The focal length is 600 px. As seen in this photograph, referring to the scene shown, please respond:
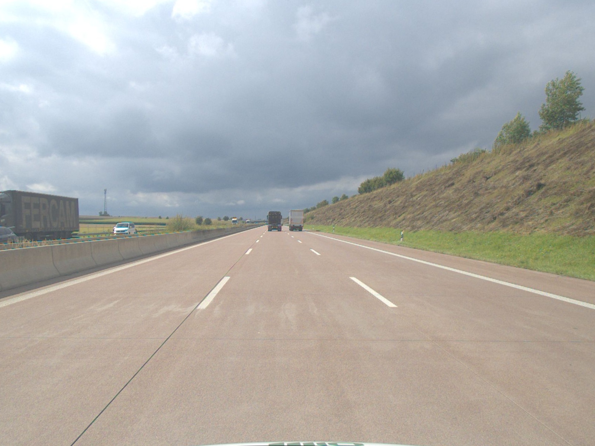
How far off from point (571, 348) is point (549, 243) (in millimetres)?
23378

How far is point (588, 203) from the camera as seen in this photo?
31382mm

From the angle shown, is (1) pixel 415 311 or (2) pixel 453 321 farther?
(1) pixel 415 311

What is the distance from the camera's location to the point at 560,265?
874 inches

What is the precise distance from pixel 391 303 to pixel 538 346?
13.3 feet

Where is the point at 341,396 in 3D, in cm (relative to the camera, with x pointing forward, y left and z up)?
(533, -39, -146)

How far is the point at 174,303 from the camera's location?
36.9 ft

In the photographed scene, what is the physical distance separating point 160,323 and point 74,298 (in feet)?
11.7

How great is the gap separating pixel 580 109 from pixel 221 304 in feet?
207

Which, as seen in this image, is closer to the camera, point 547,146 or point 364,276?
point 364,276

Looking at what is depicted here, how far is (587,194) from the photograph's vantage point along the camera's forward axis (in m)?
32.9

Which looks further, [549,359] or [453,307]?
[453,307]

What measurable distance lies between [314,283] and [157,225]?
2826 centimetres

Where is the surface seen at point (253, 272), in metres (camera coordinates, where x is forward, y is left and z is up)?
(17.96, 1.33, -1.43)

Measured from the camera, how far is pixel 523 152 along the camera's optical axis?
59565mm

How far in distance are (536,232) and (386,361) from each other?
28.2m

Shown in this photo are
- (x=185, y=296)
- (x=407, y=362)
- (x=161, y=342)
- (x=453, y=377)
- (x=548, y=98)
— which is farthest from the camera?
(x=548, y=98)

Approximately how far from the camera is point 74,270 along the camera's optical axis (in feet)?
56.9

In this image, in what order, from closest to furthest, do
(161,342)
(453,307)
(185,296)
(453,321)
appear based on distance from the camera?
(161,342)
(453,321)
(453,307)
(185,296)

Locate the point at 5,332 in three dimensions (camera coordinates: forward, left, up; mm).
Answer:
(8226, 4044, -1438)

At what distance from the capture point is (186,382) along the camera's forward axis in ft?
18.9

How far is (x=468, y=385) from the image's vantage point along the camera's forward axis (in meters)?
5.78

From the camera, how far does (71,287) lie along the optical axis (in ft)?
44.8
